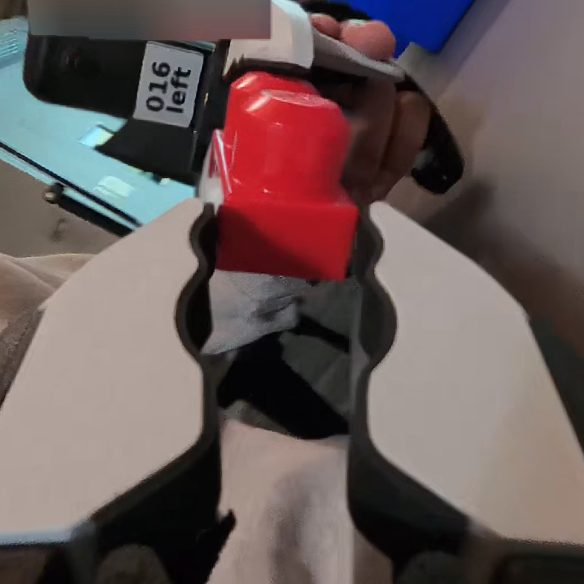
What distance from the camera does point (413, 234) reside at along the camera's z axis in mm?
116

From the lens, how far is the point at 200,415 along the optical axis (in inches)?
3.10

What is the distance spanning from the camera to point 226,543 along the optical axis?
0.944ft

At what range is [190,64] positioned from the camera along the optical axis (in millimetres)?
287

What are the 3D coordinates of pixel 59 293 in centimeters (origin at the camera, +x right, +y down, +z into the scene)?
(-3.8, 0.0, 9.8)

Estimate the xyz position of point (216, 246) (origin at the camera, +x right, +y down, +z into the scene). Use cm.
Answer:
(-1.6, -1.0, 12.7)

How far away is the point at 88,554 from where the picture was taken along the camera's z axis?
6.6 centimetres

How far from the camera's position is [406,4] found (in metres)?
0.445

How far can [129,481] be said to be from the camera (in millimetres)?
71

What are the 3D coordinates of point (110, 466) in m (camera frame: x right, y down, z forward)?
(-0.021, 0.020, 0.072)

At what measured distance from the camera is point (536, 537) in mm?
67

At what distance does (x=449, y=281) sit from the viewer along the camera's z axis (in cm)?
10.4
